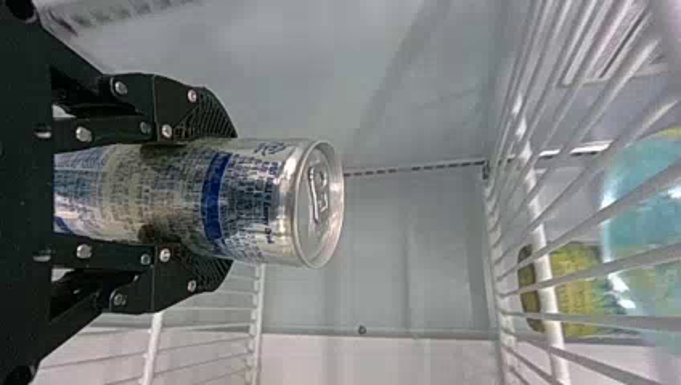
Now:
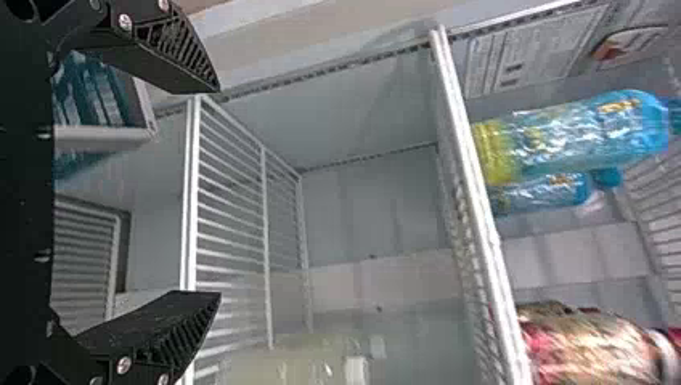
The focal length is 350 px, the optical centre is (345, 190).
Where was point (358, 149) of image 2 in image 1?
[357, 159]
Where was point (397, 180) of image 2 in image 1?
[414, 212]
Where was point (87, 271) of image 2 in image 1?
out of view
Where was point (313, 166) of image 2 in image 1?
hidden
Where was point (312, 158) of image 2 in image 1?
hidden
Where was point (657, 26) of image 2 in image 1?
out of view
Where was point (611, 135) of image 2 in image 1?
out of view
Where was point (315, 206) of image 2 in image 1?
hidden
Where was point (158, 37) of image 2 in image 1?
moved
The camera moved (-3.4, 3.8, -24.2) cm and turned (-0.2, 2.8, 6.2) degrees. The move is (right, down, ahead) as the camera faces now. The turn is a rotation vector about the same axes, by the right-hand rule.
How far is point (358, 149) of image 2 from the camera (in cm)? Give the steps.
Same point in image 1: (357, 159)
Lens distortion: small
Corrected for the turn = (357, 159) rotated by (0.2, -2.8, -6.2) degrees = (336, 158)
Parallax in x = 336 − 358 = -22 px
Pixels from centre = 336 − 345 = -9 px
Depth = (focal length × move right − pixels from centre × move ahead) / parallax = (350 × (-3.4) − (-9) × (-24.2)) / (-22) = (-1190 − 217.8) / (-22) = -1407.8 / (-22) = 64.0 cm
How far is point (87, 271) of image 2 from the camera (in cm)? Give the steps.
Same point in image 1: out of view, so can't triangulate
Depth by eye ≈ 72.5 cm
